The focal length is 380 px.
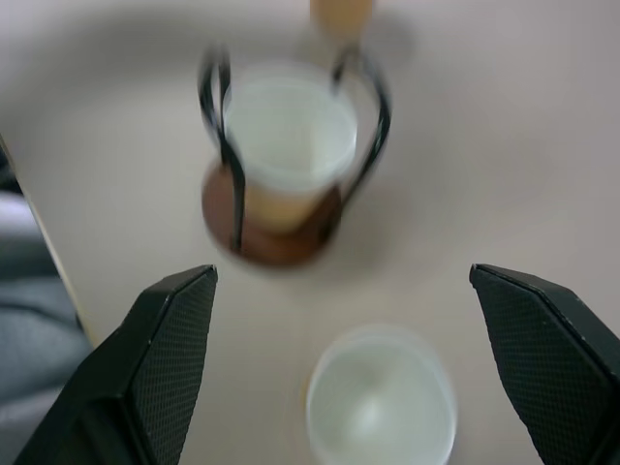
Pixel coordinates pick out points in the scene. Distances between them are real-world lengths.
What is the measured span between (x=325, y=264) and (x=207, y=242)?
3.41 inches

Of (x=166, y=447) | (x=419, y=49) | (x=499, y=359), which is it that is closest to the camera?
(x=166, y=447)

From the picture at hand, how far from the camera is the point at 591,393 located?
0.199 feet

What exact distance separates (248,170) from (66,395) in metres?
0.156

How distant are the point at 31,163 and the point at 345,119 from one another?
226 millimetres

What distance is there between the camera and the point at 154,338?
0.065 m

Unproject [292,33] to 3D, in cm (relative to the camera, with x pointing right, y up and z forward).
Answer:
(-1.2, 18.3, 34.7)

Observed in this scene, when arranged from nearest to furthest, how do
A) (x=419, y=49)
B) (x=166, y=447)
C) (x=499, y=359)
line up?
(x=166, y=447) < (x=499, y=359) < (x=419, y=49)

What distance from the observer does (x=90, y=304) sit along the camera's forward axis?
25.2 centimetres

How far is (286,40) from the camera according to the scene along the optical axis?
0.344 m

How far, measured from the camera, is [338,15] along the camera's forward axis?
0.341m

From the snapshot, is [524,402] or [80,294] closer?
[524,402]

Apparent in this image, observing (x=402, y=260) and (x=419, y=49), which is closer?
(x=402, y=260)

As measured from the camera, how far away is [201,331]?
9.1cm

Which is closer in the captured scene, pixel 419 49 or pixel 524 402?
pixel 524 402

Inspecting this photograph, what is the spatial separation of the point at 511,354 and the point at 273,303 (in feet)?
0.653

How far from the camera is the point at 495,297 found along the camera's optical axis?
92mm

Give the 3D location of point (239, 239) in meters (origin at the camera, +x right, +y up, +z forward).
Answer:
(-0.047, -0.004, 0.274)

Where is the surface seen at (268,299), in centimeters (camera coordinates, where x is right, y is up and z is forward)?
(-2.5, -4.7, 27.0)

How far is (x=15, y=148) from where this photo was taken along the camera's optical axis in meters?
0.274

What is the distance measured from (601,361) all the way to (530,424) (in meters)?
0.024

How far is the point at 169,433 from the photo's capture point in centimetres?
6.8

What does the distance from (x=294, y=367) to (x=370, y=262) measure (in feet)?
0.309
